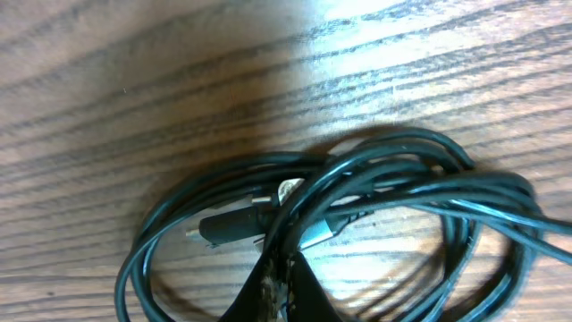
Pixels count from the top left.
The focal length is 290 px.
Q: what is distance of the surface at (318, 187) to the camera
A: 10.3 centimeters.
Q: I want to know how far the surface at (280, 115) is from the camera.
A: The surface at (280, 115) sits about 10.3 centimeters away.
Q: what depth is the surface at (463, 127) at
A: It's about 10.8 centimeters away.
